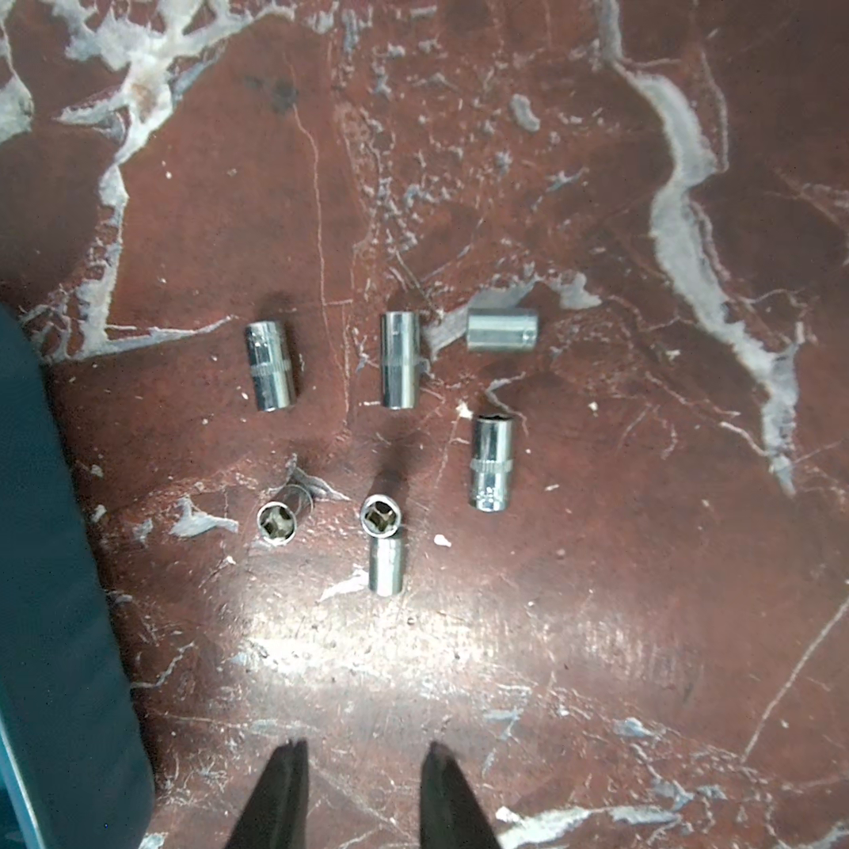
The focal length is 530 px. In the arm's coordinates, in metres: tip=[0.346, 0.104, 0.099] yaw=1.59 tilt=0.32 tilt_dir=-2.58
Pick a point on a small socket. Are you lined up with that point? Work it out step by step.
Small socket: at (378, 509)
Where the gripper would land: (403, 585)
Error right in the picture ≈ -0.007 m
Error up in the picture ≈ 0.026 m
Picture right, in the arm's axes = (cos(yaw), sin(yaw)) = (cos(1.59), sin(1.59)) = (-0.019, 1.000)
Picture up, in the arm's axes = (-sin(yaw), cos(yaw)) = (-1.000, -0.019)
Move = error right × picture right + error up × picture up = -0.007 × (-0.019, 1.000) + 0.026 × (-1.000, -0.019) = (-0.026, -0.007) m
New position = tip + move = (0.346, 0.104) + (-0.026, -0.007) = (0.320, 0.097) m
Length of the move = √((-0.026)² + (-0.007)²) = 0.027 m
Lined up (within 0.02 m)? 0.027 ≥ 0.02, so no
